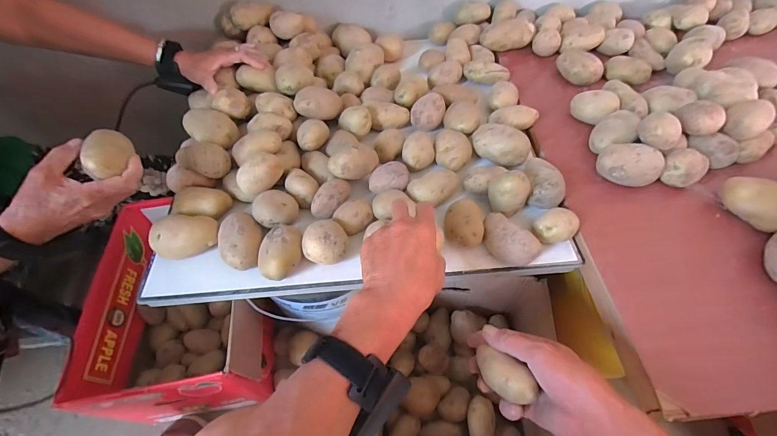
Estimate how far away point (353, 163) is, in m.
0.499
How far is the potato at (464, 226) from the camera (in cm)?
48.3
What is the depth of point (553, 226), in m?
0.464
